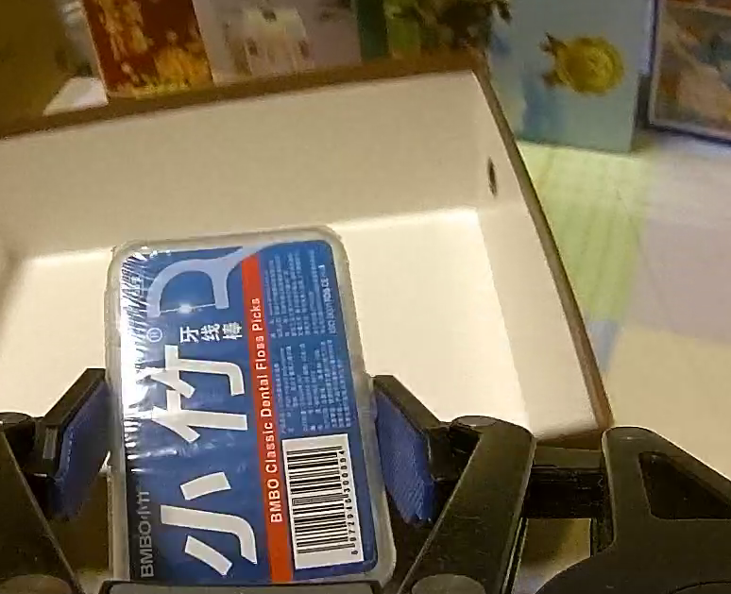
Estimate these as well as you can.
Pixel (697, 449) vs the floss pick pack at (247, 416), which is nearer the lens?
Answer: the floss pick pack at (247, 416)
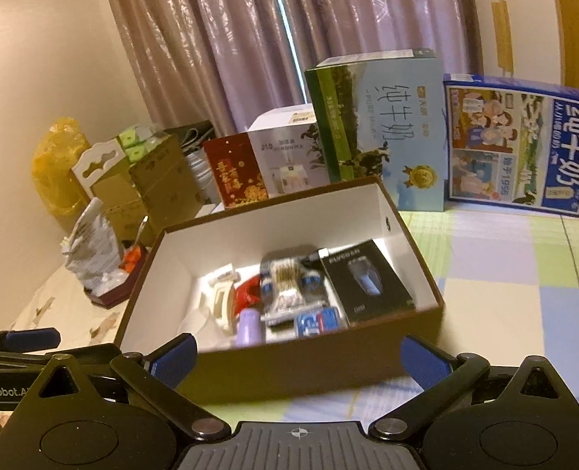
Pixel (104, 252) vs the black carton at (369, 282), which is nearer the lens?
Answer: the black carton at (369, 282)
